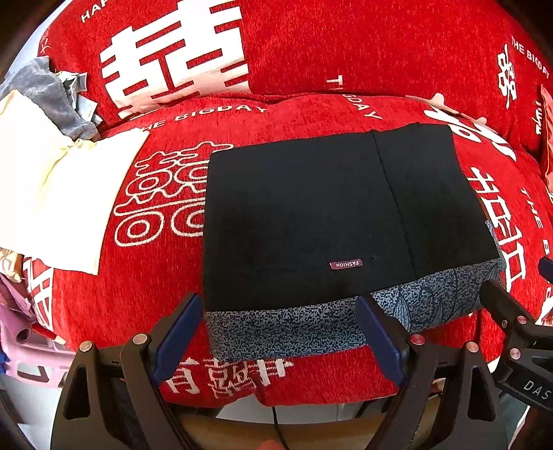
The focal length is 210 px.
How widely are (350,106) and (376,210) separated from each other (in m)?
0.31

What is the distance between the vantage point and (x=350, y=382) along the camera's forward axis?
0.578 feet

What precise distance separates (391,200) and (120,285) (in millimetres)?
308

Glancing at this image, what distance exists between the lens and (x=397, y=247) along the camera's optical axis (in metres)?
0.14

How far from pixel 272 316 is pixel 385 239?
0.10 m

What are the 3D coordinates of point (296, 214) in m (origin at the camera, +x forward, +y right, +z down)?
(0.164, 0.015, -0.016)

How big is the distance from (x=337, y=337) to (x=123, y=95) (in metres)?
0.61

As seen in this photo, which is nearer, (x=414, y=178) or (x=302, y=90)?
(x=414, y=178)

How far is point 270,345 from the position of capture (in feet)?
0.43

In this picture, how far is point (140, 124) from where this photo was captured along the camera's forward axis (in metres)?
0.37

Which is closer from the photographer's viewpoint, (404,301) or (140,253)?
(404,301)

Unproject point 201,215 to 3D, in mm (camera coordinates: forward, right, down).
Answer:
(245, -91, -24)

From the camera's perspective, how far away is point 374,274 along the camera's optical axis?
134 mm

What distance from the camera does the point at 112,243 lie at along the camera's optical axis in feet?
0.75

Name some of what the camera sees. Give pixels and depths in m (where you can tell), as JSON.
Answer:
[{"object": "sofa cover", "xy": [311, 52], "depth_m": 0.299}, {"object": "cream cloth", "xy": [52, 194]}, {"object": "blue-grey patterned garment", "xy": [304, 329], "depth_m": 0.128}, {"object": "black pants", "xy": [311, 215], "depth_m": 0.162}, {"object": "grey towel", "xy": [45, 90]}]

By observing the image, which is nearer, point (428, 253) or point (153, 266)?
point (428, 253)

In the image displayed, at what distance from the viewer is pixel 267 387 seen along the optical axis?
0.631 feet

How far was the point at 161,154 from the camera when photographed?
0.981 ft
